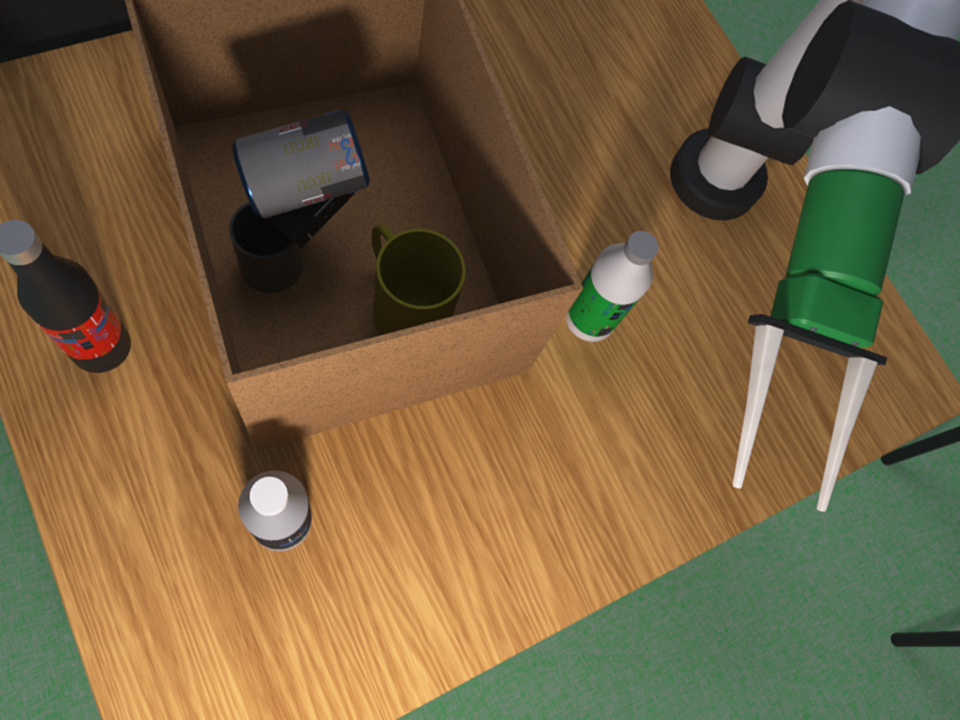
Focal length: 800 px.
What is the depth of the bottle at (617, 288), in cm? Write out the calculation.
True span ≈ 5.6 cm
Edge pixels: (591, 267), (635, 302)
Span in pixels = sqrt((635 - 591)^2 + (302 - 267)^2) = 56 px
Depth = focal length * true span / span in pixels = 800 * 5.6 / 56 = 80.0 cm
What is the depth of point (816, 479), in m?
0.895
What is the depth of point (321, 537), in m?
0.790
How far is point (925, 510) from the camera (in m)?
1.741
